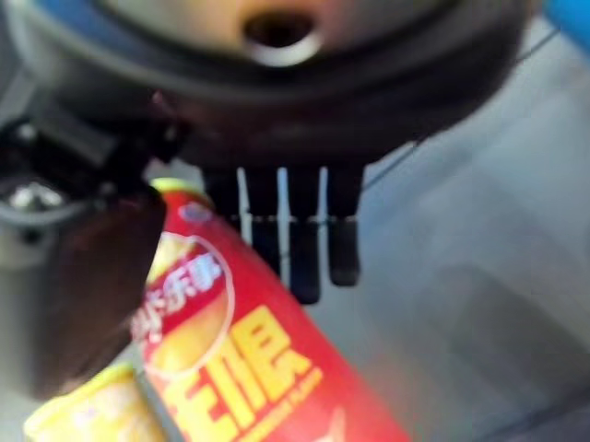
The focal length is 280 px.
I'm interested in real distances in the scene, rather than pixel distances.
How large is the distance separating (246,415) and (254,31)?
96 millimetres

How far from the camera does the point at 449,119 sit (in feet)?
0.194

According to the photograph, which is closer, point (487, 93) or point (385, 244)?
point (487, 93)

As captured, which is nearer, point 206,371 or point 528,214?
point 206,371

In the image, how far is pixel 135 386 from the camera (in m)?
0.186

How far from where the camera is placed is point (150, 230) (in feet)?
0.236

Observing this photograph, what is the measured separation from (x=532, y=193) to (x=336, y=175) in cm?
18.0

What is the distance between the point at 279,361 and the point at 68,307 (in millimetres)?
59

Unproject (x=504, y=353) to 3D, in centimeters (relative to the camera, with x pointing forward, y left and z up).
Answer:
(20.1, -15.3, -8.9)

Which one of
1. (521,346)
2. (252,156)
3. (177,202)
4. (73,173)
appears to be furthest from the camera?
(521,346)

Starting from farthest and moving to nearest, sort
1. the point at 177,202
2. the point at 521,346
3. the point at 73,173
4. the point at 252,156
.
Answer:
the point at 521,346, the point at 177,202, the point at 252,156, the point at 73,173

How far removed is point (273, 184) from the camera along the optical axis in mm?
118

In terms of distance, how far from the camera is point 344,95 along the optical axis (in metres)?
0.050

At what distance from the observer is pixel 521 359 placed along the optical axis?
7.76 inches

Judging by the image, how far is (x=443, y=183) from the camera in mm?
222

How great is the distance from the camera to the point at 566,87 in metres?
0.194

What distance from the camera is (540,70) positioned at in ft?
0.655

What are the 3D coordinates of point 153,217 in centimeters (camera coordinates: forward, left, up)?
(7.0, 3.5, 0.3)

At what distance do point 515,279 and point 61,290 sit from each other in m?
0.254

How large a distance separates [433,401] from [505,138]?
208mm

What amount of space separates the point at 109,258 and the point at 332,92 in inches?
2.41

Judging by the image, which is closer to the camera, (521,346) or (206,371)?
(206,371)

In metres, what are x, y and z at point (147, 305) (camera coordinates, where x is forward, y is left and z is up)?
(0.099, 0.052, -0.027)
